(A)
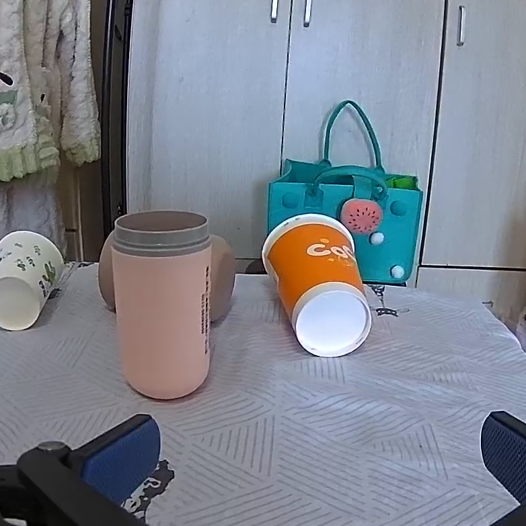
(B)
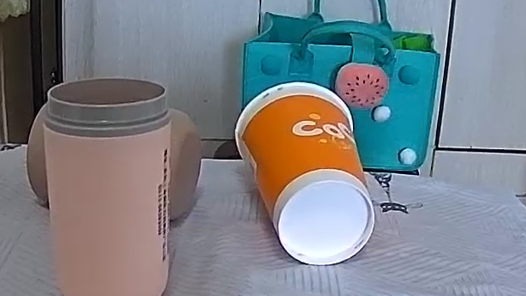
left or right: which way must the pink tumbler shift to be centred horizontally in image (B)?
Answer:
right
